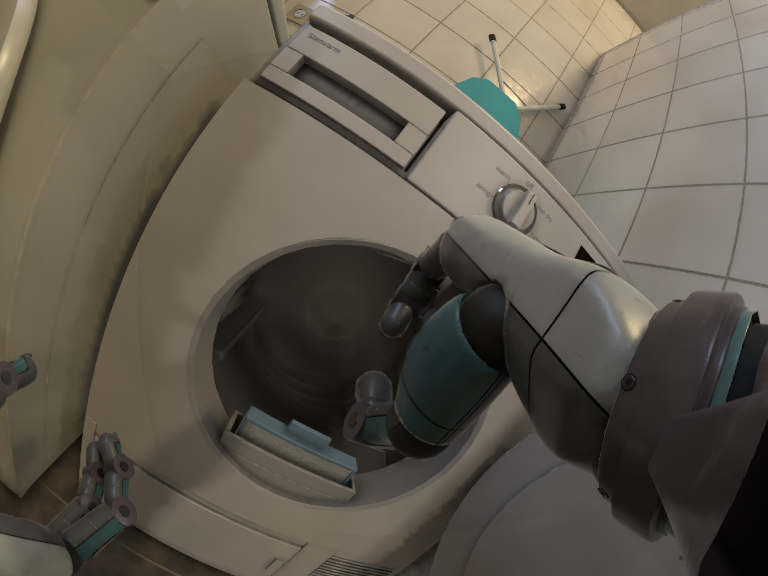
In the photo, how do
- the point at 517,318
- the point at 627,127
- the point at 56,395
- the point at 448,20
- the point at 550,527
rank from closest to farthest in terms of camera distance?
the point at 517,318 < the point at 550,527 < the point at 56,395 < the point at 627,127 < the point at 448,20

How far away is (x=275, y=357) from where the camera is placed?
787mm

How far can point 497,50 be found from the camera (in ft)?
2.777

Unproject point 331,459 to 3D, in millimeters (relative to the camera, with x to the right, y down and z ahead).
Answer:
(-71, 232, 377)

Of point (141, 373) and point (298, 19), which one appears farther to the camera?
point (298, 19)

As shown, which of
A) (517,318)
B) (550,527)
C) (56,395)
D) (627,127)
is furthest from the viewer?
(627,127)

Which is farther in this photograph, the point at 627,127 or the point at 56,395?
the point at 627,127

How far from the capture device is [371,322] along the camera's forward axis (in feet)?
2.663

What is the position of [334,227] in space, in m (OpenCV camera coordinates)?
(-0.049, -0.060, 0.305)

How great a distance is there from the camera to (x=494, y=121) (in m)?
0.314

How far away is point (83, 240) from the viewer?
0.780 feet

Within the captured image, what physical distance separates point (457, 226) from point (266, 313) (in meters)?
0.713

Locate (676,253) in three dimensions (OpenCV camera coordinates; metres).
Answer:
(0.503, -0.059, 0.372)

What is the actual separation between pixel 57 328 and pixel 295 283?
1.846 ft

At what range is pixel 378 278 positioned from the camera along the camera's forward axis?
2.622 feet

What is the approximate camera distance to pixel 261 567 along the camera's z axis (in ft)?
1.202

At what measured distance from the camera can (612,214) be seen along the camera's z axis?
57.1 centimetres

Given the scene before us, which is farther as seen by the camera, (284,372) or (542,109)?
(542,109)

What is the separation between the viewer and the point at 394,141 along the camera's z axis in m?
0.300

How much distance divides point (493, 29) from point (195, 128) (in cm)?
118.5

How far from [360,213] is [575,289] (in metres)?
0.257

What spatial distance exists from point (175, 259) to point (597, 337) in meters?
0.353

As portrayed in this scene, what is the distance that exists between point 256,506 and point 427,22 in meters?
1.409
